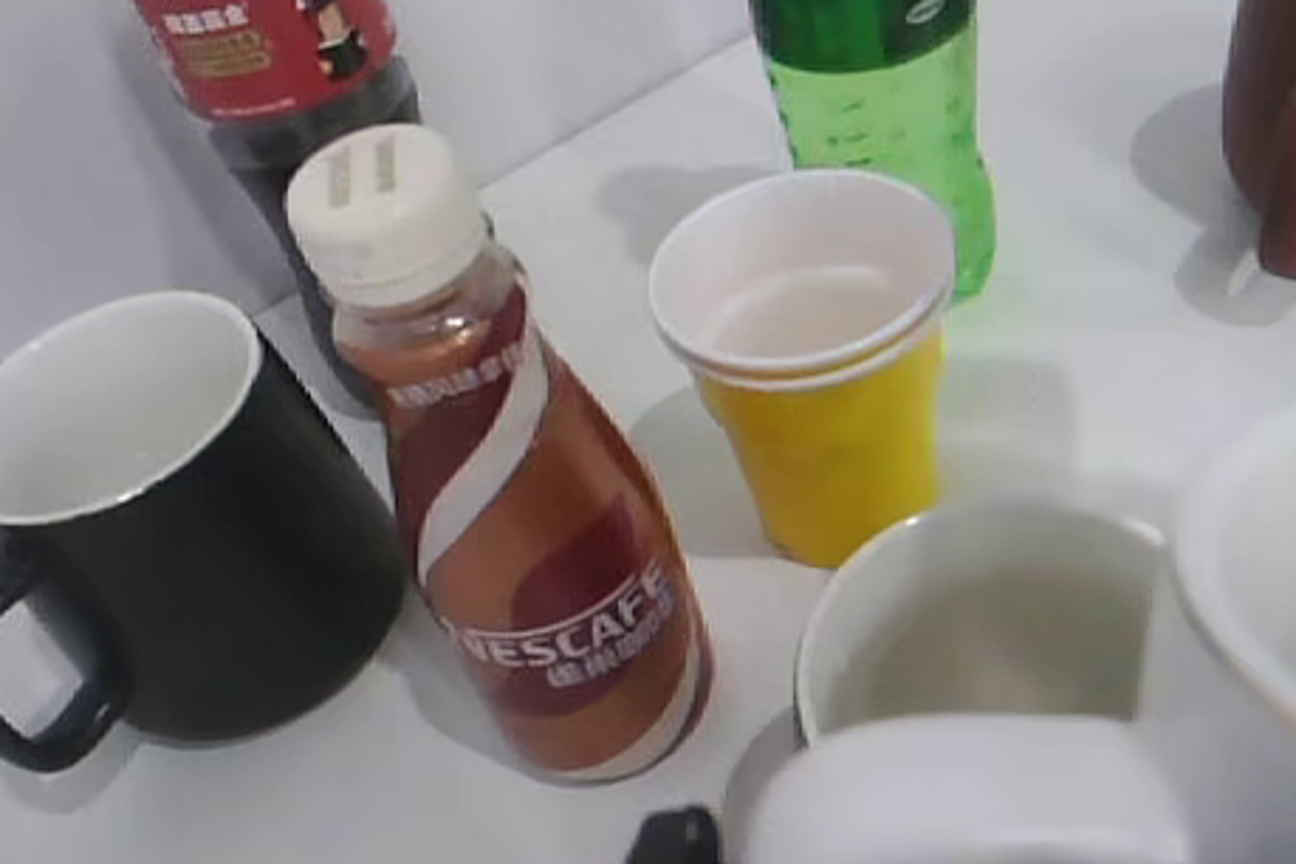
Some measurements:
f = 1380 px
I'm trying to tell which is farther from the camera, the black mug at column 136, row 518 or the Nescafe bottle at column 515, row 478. the black mug
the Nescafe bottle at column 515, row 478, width 4.5 centimeters
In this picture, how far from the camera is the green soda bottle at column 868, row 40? 35.0 centimeters
